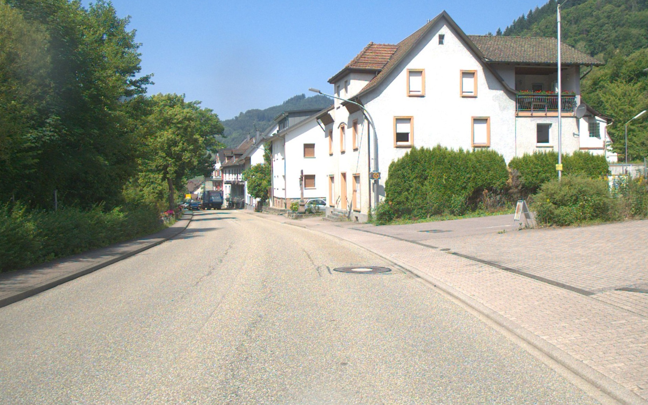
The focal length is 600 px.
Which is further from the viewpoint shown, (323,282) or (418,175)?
(418,175)

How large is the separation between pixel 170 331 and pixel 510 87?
3356cm

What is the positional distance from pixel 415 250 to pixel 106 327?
1031cm

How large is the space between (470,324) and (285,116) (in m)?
56.0

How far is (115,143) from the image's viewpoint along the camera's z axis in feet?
83.7

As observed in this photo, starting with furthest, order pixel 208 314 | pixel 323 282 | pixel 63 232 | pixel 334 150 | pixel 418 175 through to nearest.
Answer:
pixel 334 150, pixel 418 175, pixel 63 232, pixel 323 282, pixel 208 314

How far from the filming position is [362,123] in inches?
1407

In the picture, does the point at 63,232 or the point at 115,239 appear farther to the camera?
the point at 115,239

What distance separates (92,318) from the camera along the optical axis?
8.22 m

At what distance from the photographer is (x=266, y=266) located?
13.4 metres

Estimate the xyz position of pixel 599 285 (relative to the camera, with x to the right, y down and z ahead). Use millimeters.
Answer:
(4081, 1172, 8768)

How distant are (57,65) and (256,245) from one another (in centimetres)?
944

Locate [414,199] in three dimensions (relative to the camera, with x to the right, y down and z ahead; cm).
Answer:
(467, -14, 3073)

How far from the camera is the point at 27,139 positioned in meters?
17.1

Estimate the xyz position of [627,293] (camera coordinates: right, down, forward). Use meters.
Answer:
(4.02, 1.15, 7.83)

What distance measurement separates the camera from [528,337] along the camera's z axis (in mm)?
6588

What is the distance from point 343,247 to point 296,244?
1939mm

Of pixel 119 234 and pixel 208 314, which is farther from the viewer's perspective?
pixel 119 234

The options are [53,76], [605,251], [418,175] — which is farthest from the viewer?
[418,175]

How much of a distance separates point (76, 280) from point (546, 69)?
3441 cm

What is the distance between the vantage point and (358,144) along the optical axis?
36.6 metres

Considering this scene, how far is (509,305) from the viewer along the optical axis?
8182mm

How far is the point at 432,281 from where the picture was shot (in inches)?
437
